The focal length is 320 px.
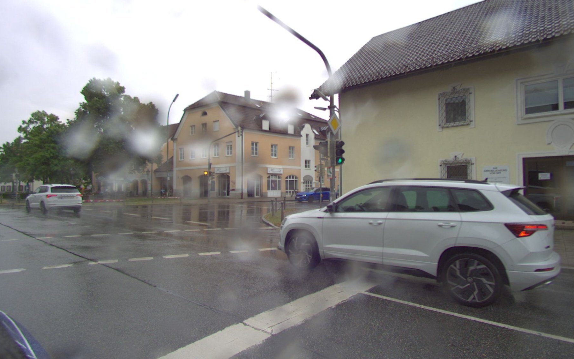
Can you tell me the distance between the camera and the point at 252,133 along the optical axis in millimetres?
37391

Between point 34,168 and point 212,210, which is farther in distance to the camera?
point 34,168

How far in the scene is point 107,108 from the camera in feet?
113

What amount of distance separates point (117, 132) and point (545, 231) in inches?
1436

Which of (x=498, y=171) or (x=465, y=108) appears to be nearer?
(x=498, y=171)

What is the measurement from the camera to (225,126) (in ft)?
123

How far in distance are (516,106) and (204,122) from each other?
111 ft

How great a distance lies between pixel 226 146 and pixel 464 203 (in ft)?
115

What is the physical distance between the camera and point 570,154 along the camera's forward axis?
1086 centimetres

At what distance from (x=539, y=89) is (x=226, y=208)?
3296 centimetres

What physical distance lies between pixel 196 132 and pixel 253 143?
8.43 m

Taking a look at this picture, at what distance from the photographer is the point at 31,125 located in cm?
5350

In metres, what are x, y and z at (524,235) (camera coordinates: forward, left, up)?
(3.73, -2.69, -0.62)

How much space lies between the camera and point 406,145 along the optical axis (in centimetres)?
1425

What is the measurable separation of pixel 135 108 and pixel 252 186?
1689 centimetres

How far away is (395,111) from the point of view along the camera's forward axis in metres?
14.6

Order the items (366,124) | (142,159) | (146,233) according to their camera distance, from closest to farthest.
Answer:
(146,233) → (366,124) → (142,159)

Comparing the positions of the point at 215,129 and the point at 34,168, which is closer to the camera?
the point at 215,129

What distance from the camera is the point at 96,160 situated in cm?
3283

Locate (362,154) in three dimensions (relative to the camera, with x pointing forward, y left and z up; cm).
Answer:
(1563, -364, 116)

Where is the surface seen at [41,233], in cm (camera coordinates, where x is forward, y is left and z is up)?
(953, 756, -162)

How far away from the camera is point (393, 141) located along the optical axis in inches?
576

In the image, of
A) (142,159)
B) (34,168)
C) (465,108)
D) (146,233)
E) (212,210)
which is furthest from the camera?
(34,168)
